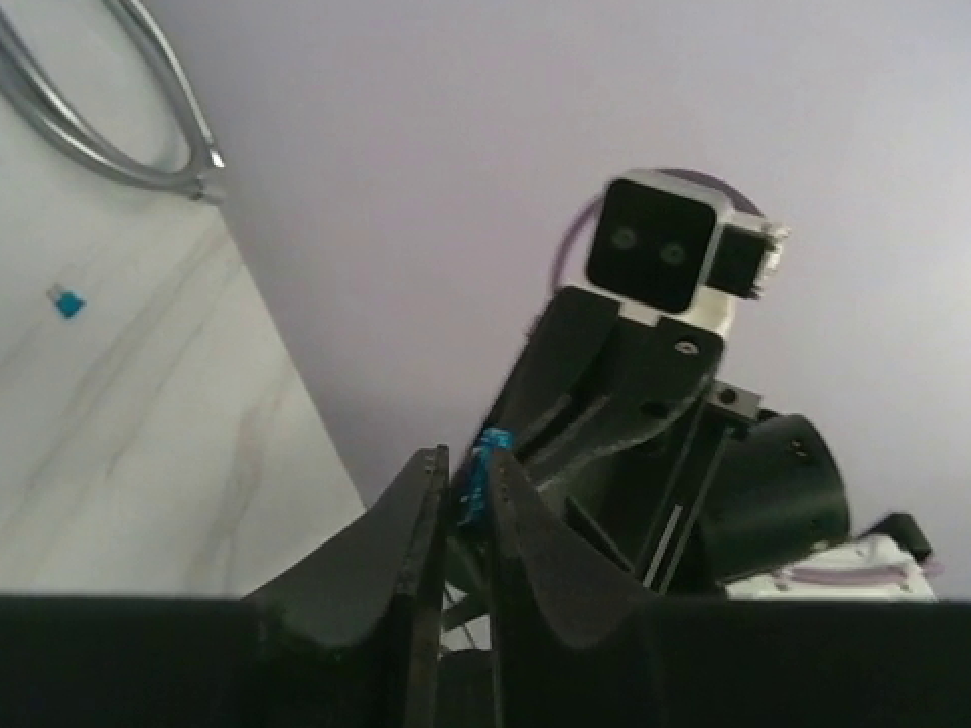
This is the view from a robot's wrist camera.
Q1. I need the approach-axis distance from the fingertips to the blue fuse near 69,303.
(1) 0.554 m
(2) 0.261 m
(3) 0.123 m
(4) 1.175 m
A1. 2

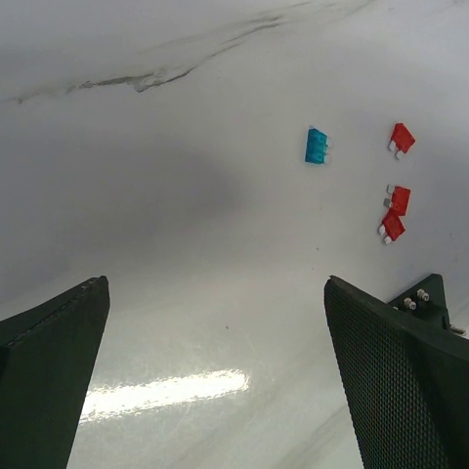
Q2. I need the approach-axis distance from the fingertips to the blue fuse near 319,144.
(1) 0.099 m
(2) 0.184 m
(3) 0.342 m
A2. 1

